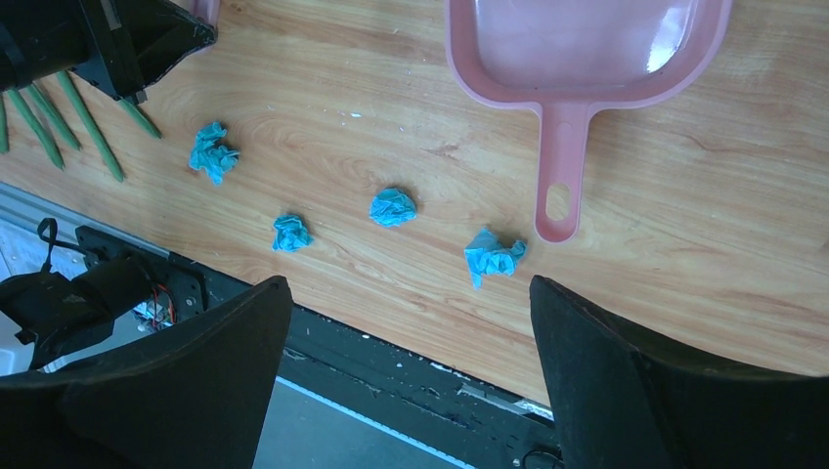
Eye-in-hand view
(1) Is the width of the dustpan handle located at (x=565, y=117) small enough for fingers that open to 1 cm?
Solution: No.
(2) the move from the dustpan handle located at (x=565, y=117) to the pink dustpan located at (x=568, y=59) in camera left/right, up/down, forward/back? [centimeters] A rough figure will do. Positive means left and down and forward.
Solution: (-1, -4, 1)
